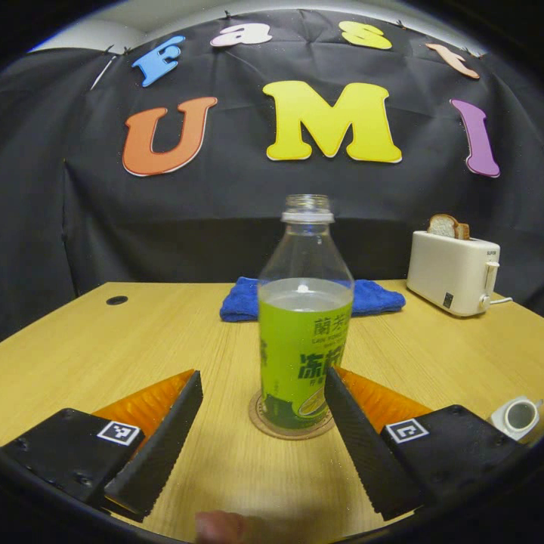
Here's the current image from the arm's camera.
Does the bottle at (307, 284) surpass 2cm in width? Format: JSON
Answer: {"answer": true}
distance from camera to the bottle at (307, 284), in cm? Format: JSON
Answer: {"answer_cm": 12.3}
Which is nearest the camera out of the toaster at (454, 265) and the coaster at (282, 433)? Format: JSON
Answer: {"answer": "coaster"}
